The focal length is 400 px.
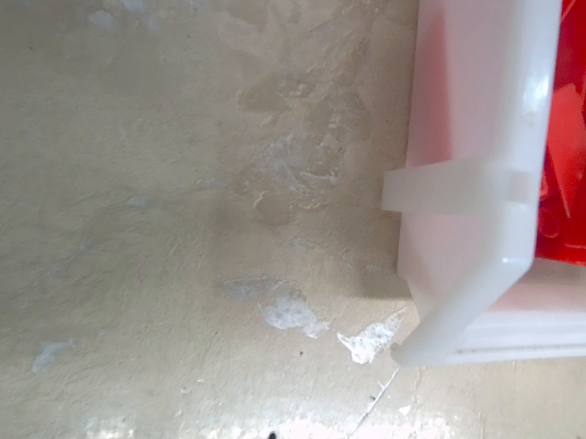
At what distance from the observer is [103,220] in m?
0.146

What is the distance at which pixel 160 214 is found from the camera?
149 mm

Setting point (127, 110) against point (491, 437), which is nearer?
point (127, 110)

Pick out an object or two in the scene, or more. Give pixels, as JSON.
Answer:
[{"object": "red bin", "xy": [481, 142]}]

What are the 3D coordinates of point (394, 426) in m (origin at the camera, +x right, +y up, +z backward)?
(0.044, -0.083, -0.163)

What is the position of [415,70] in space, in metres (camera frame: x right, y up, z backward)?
(0.050, 0.056, -0.157)

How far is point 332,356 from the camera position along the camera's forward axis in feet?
0.520

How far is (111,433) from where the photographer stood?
149mm

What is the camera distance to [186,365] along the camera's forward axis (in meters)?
0.151

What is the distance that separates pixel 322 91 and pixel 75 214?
9.0 cm

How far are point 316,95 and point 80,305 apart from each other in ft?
0.338

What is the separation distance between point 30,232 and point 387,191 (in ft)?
0.376

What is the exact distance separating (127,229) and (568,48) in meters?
0.183

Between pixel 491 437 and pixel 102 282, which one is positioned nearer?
pixel 102 282

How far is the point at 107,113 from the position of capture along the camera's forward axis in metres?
0.146

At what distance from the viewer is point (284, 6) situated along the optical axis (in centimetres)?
15.2

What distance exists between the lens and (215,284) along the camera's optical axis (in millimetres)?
152
